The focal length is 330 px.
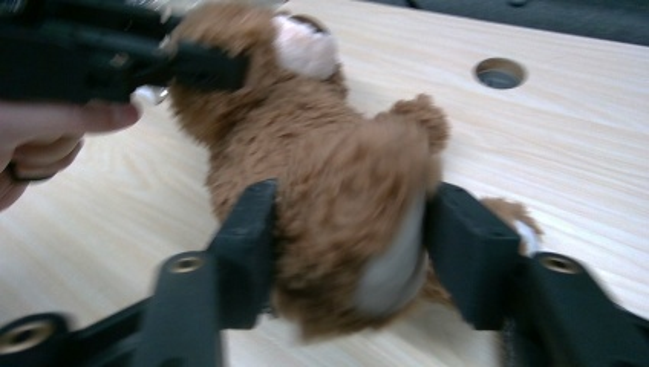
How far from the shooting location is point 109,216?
0.314 meters

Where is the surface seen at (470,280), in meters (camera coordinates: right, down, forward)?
(0.033, 0.022, 0.075)

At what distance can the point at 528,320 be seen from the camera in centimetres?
6.4

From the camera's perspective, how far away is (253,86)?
0.194 m

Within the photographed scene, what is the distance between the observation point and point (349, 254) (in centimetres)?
8.7

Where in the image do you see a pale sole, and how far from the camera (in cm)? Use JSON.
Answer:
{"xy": [394, 268], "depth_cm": 9.2}

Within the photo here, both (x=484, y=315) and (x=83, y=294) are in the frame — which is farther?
(x=83, y=294)

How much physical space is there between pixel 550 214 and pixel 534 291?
231mm

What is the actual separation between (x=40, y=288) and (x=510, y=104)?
45.3 cm

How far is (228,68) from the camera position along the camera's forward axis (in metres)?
0.176

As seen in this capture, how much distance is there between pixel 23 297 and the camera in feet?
0.919

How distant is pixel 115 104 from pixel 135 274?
0.166 meters

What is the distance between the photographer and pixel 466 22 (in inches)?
15.64

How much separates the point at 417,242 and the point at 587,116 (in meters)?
0.301

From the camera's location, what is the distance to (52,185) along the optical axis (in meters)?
0.347

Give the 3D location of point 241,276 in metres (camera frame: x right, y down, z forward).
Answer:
(-0.018, 0.020, 0.072)

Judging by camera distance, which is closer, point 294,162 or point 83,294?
point 294,162

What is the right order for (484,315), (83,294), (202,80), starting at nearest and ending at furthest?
(484,315), (202,80), (83,294)
